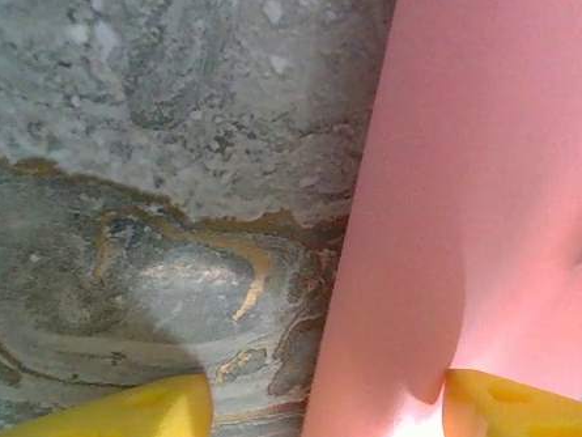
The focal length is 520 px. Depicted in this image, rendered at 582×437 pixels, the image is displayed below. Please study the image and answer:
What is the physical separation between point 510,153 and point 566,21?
0.072 ft

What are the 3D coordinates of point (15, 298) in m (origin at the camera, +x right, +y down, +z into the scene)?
(-0.038, 0.011, 0.072)

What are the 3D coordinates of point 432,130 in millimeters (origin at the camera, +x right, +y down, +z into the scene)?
(22, -14, 79)

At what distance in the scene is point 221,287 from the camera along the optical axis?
0.08 m

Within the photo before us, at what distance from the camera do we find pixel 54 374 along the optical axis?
3.16 inches

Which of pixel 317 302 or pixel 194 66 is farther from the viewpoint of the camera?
pixel 317 302

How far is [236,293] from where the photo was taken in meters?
0.09

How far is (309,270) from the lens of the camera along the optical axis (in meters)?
0.09

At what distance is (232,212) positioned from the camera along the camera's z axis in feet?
0.26

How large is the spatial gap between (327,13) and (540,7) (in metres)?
0.03

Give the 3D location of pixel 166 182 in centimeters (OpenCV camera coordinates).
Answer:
(-1.7, -0.5, 7.2)

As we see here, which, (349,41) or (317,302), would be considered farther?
(317,302)

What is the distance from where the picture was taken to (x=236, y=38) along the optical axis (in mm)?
66

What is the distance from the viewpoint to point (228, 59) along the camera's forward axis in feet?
0.22

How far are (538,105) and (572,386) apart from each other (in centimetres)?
9.6

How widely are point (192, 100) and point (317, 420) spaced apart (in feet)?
0.24

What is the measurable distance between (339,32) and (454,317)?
5.7 centimetres

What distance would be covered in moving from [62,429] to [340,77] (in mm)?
63

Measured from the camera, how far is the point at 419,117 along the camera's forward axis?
7.8cm

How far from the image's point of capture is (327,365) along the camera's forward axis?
100mm
